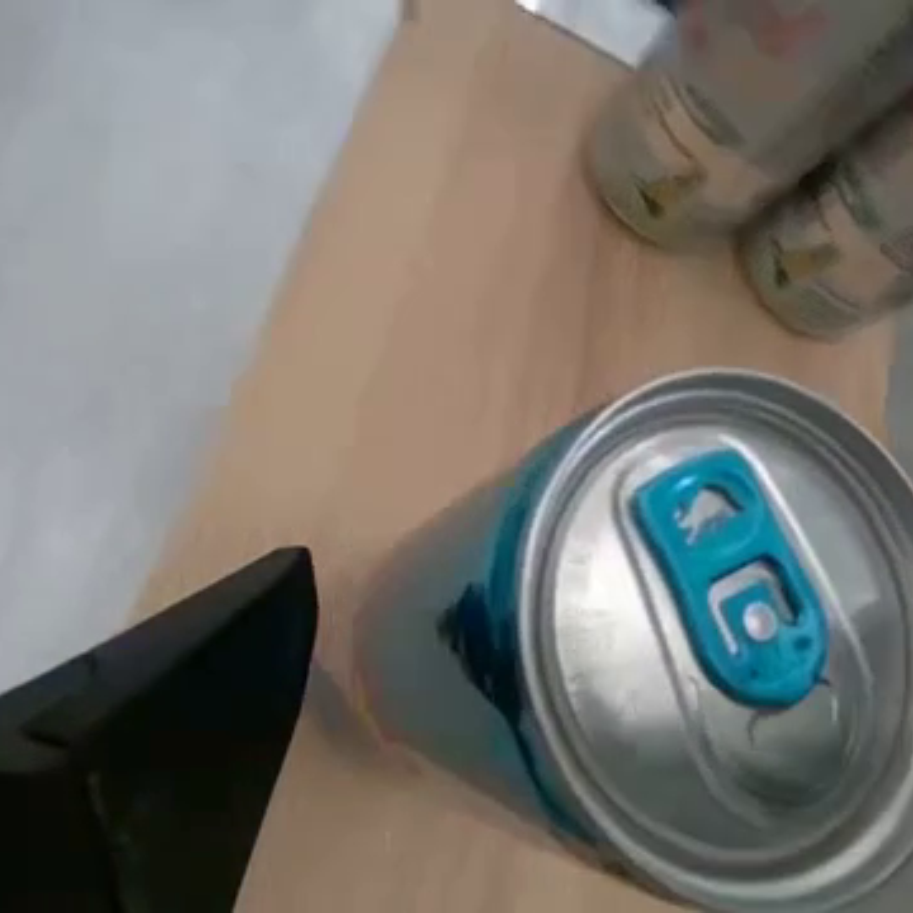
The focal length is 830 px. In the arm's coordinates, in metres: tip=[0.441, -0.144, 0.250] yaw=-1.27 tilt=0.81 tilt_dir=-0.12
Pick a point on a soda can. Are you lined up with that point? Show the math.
Soda can: at (663, 625)
Where the gripper would land if lowered vertically: (593, 593)
Offset right in the picture ≈ -0.009 m, after correcting for the viewing angle (in raw pixels, the point is right of the landing spot)
Offset up in the picture ≈ -0.009 m
Picture right, in the arm's axes = (cos(yaw), sin(yaw)) = (cos(-1.27), sin(-1.27)) = (0.296, -0.955)
Picture up, in the arm's axes = (-sin(yaw), cos(yaw)) = (0.955, 0.296)
Move = offset right · picture right + offset up · picture up = -0.009 · (0.296, -0.955) + (-0.009) · (0.955, 0.296) = (-0.011, 0.006) m
Target = tip + move = (0.441, -0.144) + (-0.011, 0.006) = (0.430, -0.138) m
Distance to move = √((-0.011)² + 0.006²) = 0.013 m
Lined up (within 0.02 m)? 0.013 < 0.02, so yes
